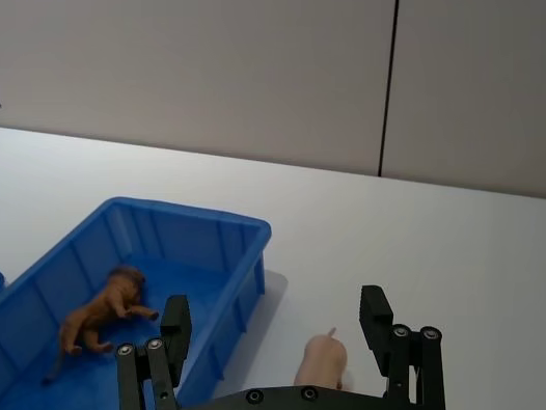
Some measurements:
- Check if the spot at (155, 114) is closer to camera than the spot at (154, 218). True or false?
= false
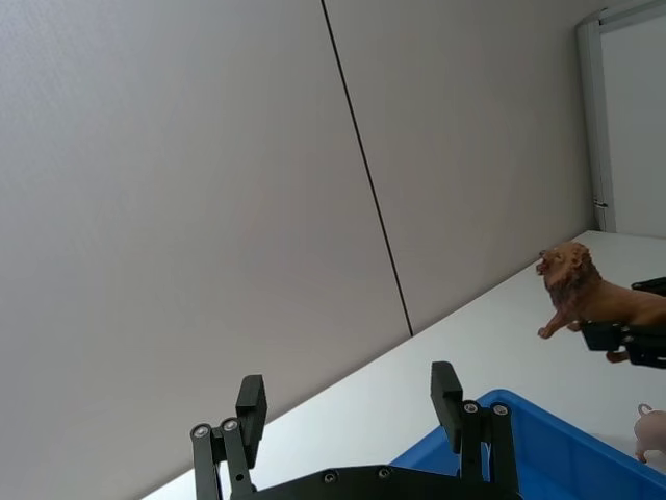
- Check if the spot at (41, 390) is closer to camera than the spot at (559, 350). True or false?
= true
